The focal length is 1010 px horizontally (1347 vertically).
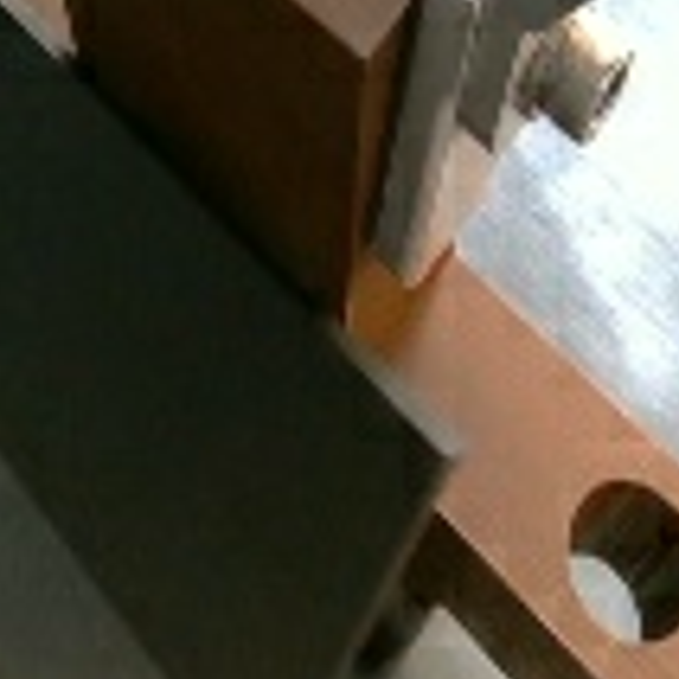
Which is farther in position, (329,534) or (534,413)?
(534,413)

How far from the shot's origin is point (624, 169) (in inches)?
15.55

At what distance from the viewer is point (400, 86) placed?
112 mm

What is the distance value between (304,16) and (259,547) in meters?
0.06

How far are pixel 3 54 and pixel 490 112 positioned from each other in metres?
0.09

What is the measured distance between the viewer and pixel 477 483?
161 mm

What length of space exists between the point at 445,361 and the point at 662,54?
0.28 meters

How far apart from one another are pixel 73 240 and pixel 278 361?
3.8cm

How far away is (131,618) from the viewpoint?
153 mm

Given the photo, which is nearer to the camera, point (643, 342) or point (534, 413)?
point (534, 413)

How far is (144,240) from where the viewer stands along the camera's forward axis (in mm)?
148

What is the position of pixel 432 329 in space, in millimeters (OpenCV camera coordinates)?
(15, -1, 169)

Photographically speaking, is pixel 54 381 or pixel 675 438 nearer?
pixel 54 381

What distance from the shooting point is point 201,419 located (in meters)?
0.15

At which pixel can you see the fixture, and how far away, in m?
(118, 381), 0.152 m

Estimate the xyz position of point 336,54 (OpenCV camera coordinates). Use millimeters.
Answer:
(0, -23, 106)

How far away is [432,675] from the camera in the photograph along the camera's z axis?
19.8 cm

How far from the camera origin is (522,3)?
9.7cm
